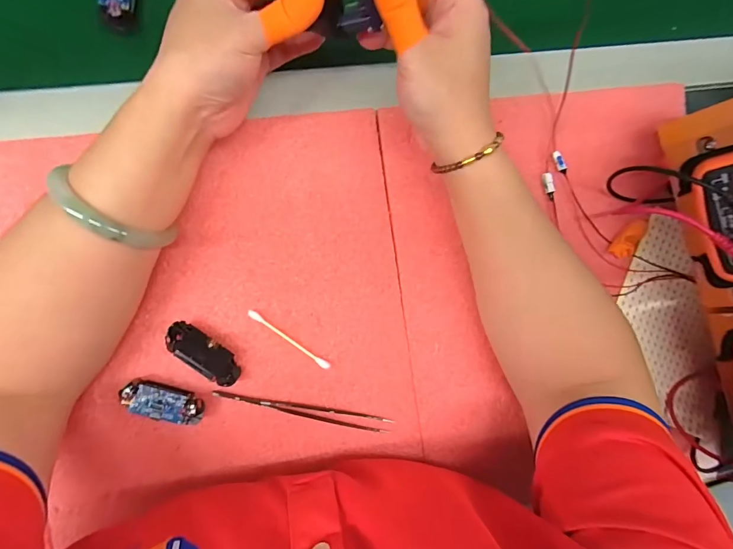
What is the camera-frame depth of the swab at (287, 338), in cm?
28.4
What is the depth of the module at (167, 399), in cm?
26.5
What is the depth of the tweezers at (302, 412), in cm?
28.6
